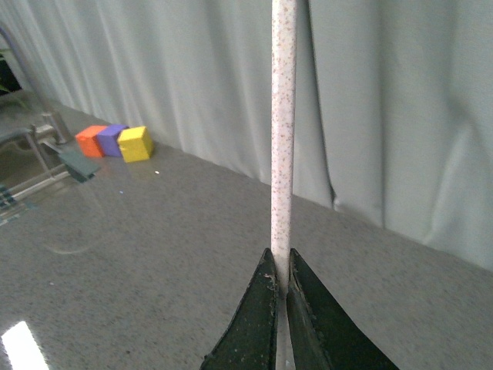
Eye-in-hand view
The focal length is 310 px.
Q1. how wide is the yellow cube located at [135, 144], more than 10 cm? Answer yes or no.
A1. No

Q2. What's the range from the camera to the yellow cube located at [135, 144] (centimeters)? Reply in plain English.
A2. The distance between the lens and the yellow cube located at [135, 144] is 74.0 cm.

